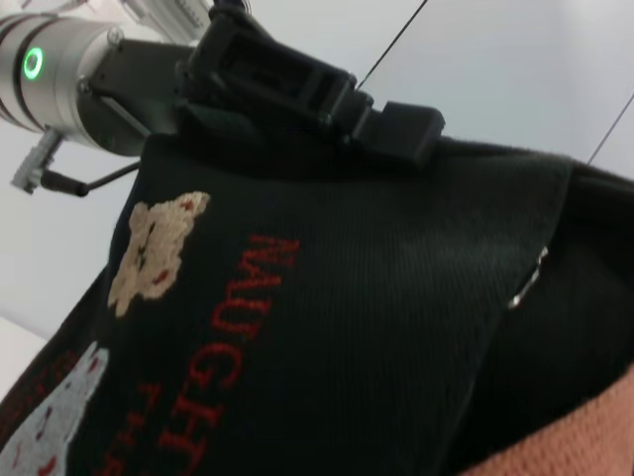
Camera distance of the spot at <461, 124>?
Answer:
76.8 cm
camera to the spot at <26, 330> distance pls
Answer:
74.6 cm
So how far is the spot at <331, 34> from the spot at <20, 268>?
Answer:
49.8 cm
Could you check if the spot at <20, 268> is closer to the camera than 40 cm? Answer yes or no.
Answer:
no
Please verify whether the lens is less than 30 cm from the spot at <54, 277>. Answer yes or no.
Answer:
no
